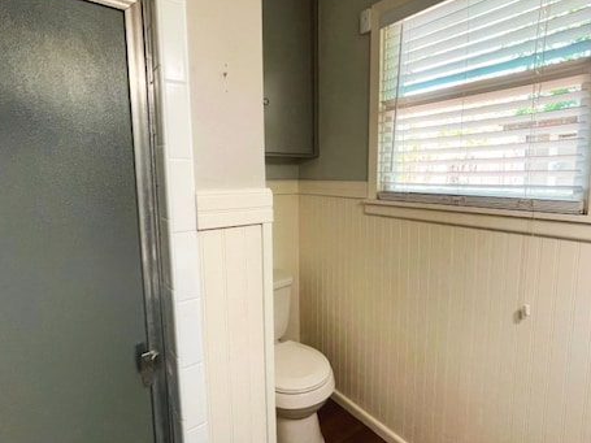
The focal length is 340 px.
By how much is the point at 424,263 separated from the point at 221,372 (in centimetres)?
90

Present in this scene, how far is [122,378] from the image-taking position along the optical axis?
35.9 inches

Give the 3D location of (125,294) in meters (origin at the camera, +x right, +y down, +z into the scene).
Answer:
(-0.43, 0.18, 0.90)

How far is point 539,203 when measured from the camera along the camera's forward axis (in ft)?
3.35

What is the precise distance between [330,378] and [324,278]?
57 cm

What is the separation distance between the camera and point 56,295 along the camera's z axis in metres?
0.81

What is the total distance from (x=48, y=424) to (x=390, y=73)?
1.65m

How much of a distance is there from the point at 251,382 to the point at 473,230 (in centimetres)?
93

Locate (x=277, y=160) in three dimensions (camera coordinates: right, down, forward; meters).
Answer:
(-0.09, -0.36, 1.97)

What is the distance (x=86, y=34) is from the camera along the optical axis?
31.6 inches

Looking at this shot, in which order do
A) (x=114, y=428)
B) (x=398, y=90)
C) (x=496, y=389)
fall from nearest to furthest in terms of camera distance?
(x=114, y=428) < (x=496, y=389) < (x=398, y=90)

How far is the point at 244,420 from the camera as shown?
103cm

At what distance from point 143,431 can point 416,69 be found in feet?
5.19

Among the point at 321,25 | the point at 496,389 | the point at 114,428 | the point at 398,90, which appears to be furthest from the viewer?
the point at 321,25

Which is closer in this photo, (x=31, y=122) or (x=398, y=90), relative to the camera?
(x=31, y=122)

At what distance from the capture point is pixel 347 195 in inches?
68.2

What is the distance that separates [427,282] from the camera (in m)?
1.38

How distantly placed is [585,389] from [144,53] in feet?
5.13

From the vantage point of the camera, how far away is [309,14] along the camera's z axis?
5.77 feet

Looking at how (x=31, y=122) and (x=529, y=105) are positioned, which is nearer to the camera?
(x=31, y=122)

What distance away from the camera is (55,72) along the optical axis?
773 millimetres

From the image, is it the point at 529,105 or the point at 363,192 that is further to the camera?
the point at 363,192

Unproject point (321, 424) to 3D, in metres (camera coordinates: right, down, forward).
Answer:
(0.15, 1.09, 1.82)
